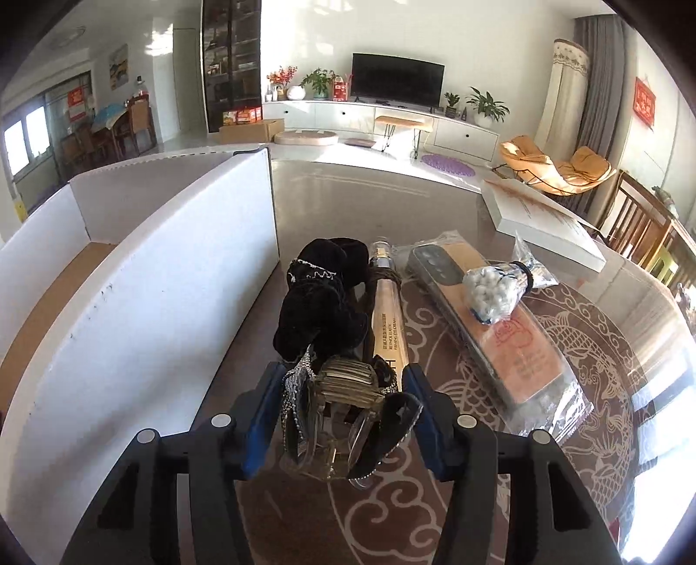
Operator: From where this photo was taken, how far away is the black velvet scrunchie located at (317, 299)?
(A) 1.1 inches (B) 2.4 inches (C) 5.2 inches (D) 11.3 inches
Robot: C
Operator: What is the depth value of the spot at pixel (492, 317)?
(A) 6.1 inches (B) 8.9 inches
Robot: A
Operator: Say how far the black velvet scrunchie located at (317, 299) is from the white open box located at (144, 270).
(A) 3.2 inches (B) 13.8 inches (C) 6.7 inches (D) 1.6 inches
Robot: A
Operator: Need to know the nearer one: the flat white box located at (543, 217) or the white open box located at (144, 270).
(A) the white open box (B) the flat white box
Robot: A
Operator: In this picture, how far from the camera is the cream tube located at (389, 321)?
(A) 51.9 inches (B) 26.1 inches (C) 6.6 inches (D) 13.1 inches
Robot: C
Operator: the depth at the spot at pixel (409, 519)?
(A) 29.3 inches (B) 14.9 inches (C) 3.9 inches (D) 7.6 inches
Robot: C
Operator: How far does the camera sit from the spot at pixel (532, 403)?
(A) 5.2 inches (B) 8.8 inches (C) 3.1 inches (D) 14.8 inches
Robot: A
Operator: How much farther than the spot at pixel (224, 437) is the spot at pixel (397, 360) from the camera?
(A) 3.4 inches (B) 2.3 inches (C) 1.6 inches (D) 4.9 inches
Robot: A
